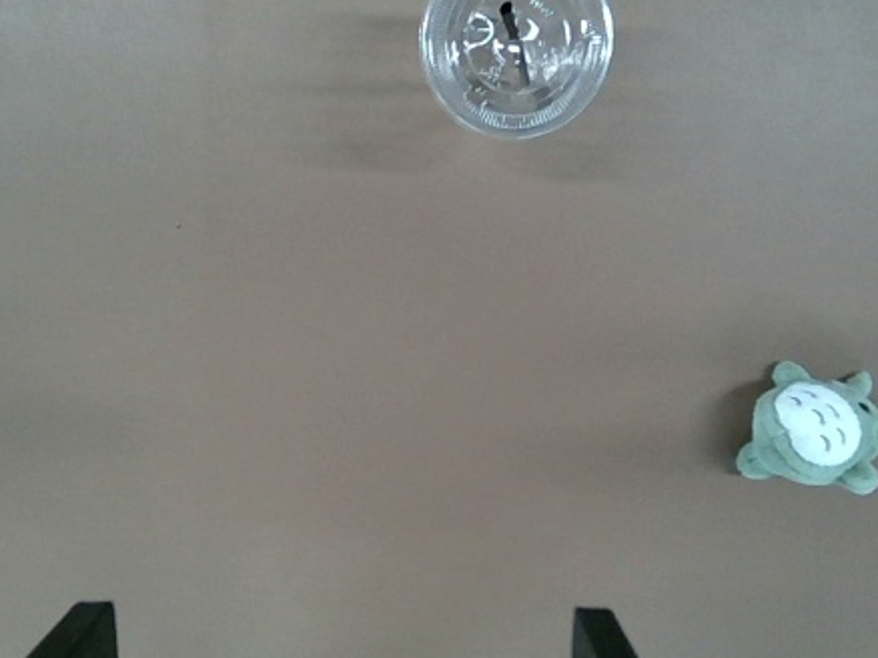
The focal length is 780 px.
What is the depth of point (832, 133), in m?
0.543
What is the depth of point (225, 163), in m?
0.553
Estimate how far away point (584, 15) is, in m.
0.391
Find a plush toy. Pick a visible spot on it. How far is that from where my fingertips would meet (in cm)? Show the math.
Where the fingertips would meet: at (352, 626), depth ≈ 16.4 cm
Plush toy: at (820, 432), depth ≈ 53.5 cm
Forward = object depth - fingertip depth = 53.5 - 16.4 = 37.1 cm
Right of the fingertips ≈ 30.0 cm
Down from the fingertips ≈ 0.1 cm
Distance = sqrt(forward^2 + right^2 + down^2) = sqrt(37.1^2 + 30.0^2 + 0.1^2) = 47.7 cm
